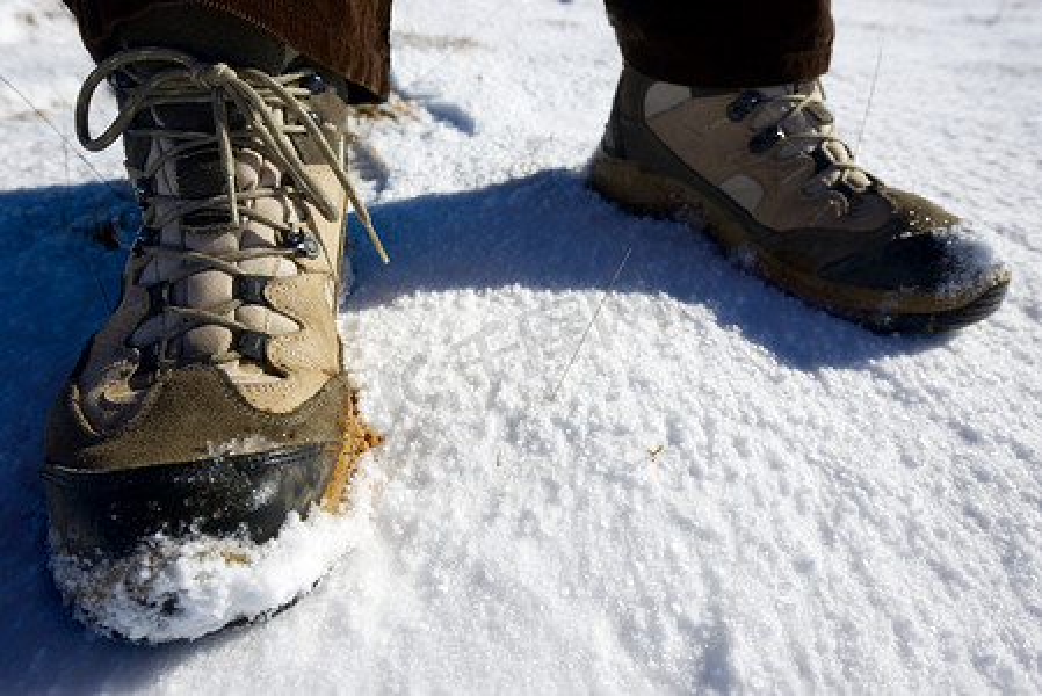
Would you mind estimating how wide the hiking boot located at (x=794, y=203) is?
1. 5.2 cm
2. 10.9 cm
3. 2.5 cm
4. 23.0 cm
2
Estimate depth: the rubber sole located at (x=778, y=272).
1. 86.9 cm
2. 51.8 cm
2
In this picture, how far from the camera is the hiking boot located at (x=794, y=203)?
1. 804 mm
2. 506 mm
2
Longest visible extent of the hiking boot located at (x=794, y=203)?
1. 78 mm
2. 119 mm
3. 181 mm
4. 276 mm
4
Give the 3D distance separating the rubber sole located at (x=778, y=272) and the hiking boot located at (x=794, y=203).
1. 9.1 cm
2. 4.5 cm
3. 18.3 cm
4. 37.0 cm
2
